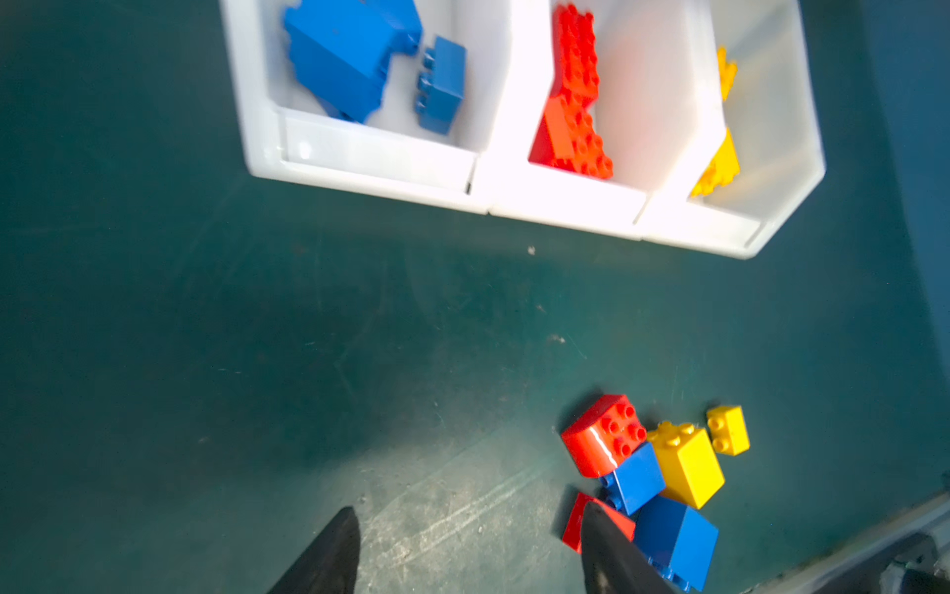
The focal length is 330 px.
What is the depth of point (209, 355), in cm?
15.9
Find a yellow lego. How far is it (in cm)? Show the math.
Location: (690, 469)
Opposite edges: (661, 470), (715, 456)
Size in the image = √((715 - 661)² + (470 - 456)²) = 56 px
True size ≈ 3.7 cm
Depth = focal length · true size / size in the image = 330 · 3.7 / 56 = 21.8 cm
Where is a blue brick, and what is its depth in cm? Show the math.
Location: (635, 483)
Opposite edges: (622, 464), (650, 499)
Size in the image = √((650 - 622)² + (499 - 464)²) = 45 px
True size ≈ 3.1 cm
Depth = focal length · true size / size in the image = 330 · 3.1 / 45 = 22.7 cm
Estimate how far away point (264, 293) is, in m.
0.170
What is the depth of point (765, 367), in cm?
30.3
